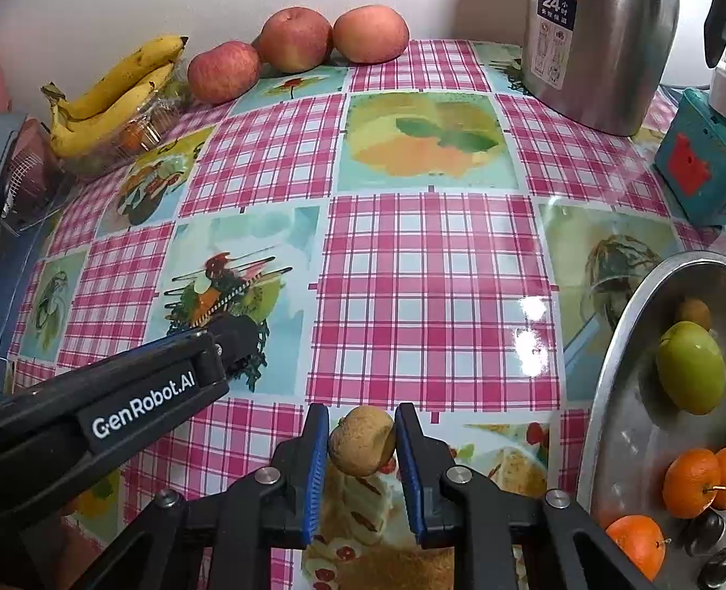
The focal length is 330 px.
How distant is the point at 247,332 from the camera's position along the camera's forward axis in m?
0.16

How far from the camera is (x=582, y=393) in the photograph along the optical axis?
13.0 centimetres

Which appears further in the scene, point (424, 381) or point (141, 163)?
point (141, 163)

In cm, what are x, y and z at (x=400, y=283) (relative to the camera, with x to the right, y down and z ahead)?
(1.9, -0.6, 16.8)

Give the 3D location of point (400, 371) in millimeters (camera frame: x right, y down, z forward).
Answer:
(17, 35, 151)

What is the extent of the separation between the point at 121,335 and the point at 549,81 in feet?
1.25

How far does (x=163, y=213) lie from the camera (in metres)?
0.23

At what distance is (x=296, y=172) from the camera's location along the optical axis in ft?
0.70

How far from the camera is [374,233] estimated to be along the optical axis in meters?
0.18

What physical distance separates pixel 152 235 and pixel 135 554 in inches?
9.43

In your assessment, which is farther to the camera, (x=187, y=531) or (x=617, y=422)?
(x=617, y=422)

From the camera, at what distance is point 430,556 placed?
0.366 feet

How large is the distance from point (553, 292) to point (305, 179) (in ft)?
0.54

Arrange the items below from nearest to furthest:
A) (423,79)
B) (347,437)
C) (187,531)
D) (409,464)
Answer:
(187,531)
(409,464)
(347,437)
(423,79)

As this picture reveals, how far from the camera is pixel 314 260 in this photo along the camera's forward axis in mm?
183

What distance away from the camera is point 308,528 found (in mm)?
60

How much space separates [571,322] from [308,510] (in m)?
0.15
